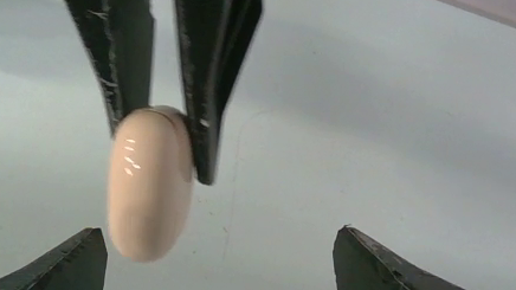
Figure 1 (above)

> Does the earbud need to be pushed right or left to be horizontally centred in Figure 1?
right
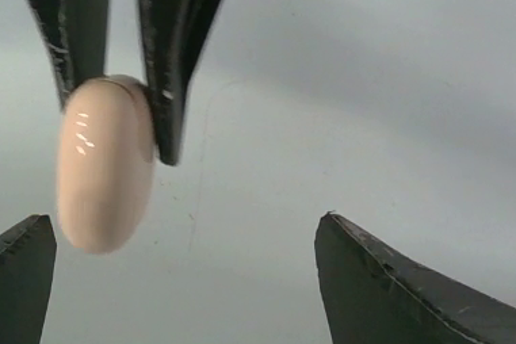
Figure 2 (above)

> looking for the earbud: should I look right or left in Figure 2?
left
